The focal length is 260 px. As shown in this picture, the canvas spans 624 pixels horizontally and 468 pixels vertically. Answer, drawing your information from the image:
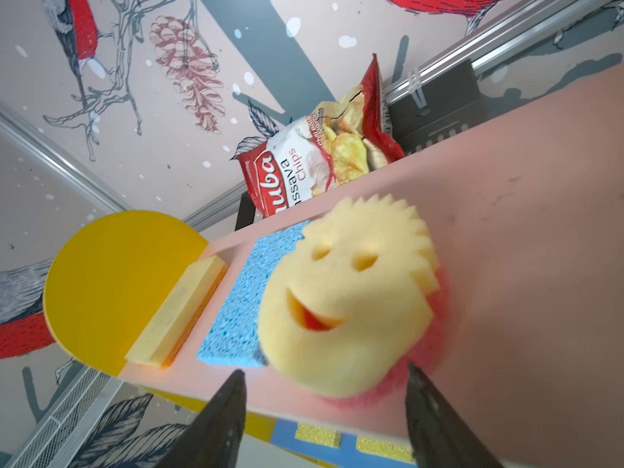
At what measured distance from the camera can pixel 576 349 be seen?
0.285 feet

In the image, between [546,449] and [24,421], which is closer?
[546,449]

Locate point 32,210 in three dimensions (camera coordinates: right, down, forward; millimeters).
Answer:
(-609, -48, 607)

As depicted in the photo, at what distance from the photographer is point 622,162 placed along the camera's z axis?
114 millimetres

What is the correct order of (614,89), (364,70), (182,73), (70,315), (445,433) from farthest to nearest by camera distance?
(182,73)
(364,70)
(70,315)
(614,89)
(445,433)

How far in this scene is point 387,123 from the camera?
0.312m

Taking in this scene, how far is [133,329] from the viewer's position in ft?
1.134

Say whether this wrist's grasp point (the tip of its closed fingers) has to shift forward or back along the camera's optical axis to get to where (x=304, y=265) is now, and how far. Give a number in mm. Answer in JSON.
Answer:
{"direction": "forward", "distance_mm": 50}

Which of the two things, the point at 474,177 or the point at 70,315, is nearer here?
the point at 474,177

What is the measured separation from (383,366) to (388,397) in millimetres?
22

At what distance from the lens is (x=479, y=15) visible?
0.289m

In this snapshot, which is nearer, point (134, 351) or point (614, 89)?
point (614, 89)

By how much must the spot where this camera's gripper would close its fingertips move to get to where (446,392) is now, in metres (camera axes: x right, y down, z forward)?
(0.049, 0.010, 0.008)

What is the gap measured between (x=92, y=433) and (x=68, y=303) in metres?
0.476

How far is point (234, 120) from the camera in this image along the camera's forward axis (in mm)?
479

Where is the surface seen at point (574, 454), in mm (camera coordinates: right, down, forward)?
(76, 60, 73)

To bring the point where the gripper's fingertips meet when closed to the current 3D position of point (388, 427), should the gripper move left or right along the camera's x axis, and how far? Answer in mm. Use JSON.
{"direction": "right", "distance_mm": 27}

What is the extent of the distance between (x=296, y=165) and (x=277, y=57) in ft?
0.519

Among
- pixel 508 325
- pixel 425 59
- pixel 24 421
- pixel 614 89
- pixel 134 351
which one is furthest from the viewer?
pixel 24 421

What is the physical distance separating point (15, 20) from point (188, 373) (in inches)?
24.61

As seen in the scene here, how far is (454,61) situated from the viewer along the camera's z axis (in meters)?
0.279

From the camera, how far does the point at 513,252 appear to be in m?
0.120

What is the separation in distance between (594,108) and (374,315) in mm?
172

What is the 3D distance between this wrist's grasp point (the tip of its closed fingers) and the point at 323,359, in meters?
0.015

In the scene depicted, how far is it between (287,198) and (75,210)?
60.1 cm

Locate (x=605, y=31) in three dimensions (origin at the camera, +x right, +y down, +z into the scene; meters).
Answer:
(0.320, -0.205, 0.265)

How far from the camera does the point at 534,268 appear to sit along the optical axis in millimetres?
111
